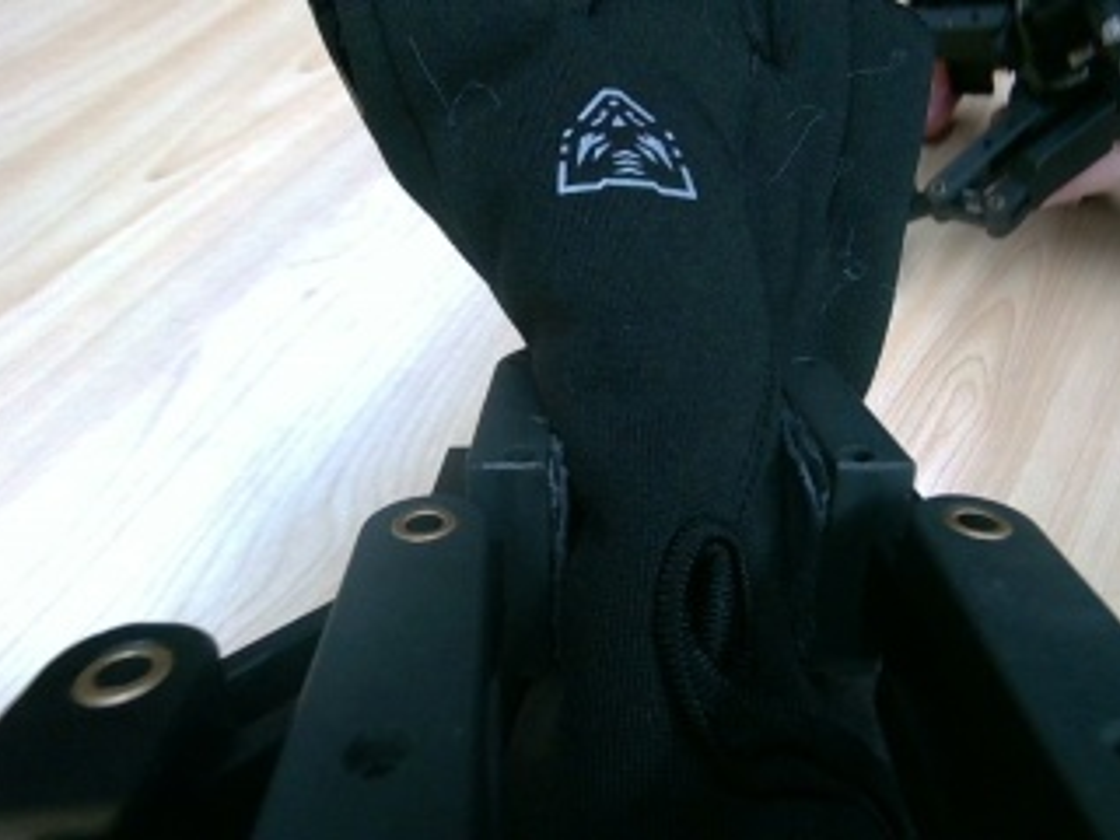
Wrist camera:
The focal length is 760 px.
On the screen, to get to the glove near column 652, row 316, which vertical direction does the white triangular logo near column 624, row 148 need to take?
Down.
Is the white triangular logo near column 624, row 148 too wide to be grasped by fingers that can open only to 2.6 cm?
No.
